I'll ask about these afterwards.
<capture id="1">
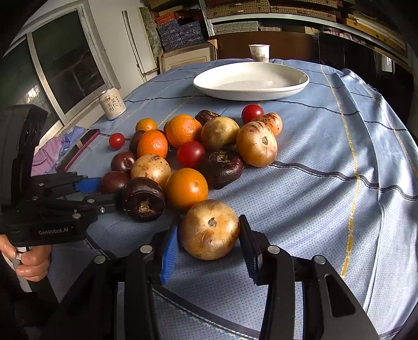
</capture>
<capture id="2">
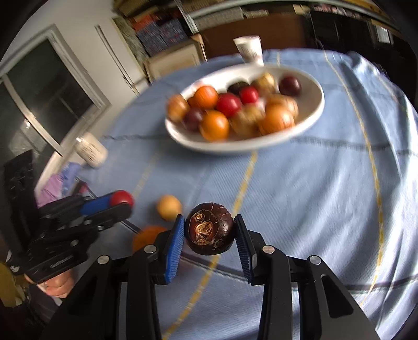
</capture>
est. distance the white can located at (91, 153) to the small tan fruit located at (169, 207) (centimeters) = 30.7
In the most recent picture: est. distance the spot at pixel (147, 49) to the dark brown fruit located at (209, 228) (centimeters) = 184.1
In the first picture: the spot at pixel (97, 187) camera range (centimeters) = 16.0
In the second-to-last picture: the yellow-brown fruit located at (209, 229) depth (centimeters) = 10.2
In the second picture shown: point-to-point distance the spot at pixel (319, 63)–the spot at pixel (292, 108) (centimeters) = 33.1
